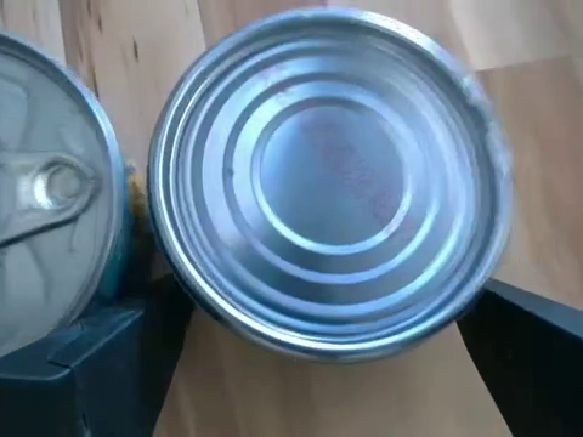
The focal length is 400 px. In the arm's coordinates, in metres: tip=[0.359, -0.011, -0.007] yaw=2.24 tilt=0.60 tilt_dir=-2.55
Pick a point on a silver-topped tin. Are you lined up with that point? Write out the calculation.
Silver-topped tin: at (329, 170)
Where the gripper would land if lowered vertically: (326, 286)
Offset right in the image ≈ -0.002 m
Offset up in the image ≈ 0.023 m
Image right, in the arm's axes = (cos(yaw), sin(yaw)) = (cos(2.24), sin(2.24)) = (-0.620, 0.784)
Image up, in the arm's axes = (-sin(yaw), cos(yaw)) = (-0.784, -0.620)
Move = offset right * image right + offset up * image up = -0.002 * (-0.620, 0.784) + 0.023 * (-0.784, -0.620) = (-0.017, -0.016) m
Target = tip + move = (0.359, -0.011) + (-0.017, -0.016) = (0.342, -0.027) m
Length of the move = sqrt((-0.017)^2 + (-0.016)^2) = 0.023 m
Lined up (within 0.02 m)? 0.023 >= 0.02, so no
